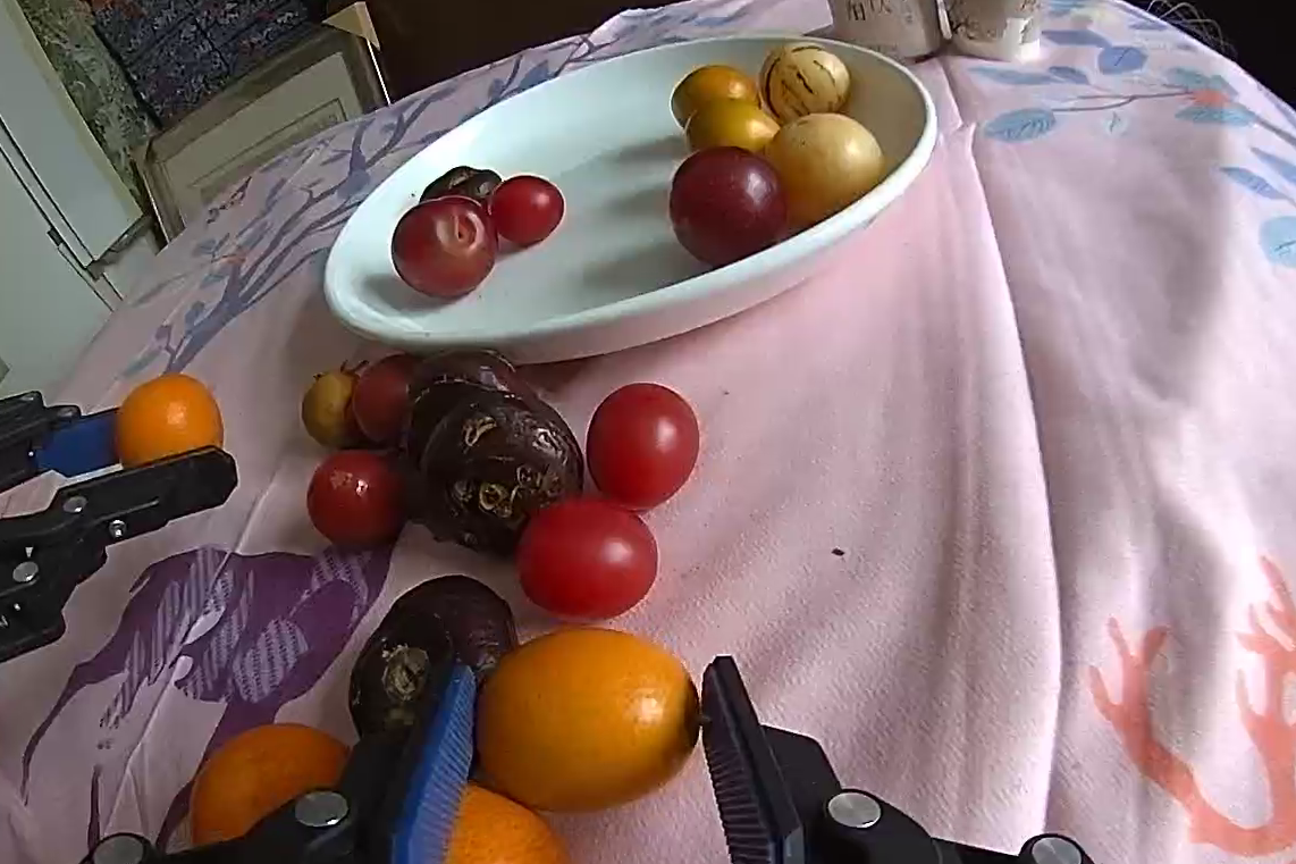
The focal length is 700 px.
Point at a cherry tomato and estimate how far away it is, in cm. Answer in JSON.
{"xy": [582, 554], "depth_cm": 15.2}
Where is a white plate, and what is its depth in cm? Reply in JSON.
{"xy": [595, 119], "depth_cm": 33.8}
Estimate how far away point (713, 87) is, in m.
0.258
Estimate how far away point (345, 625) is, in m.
0.194
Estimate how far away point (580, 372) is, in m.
0.223
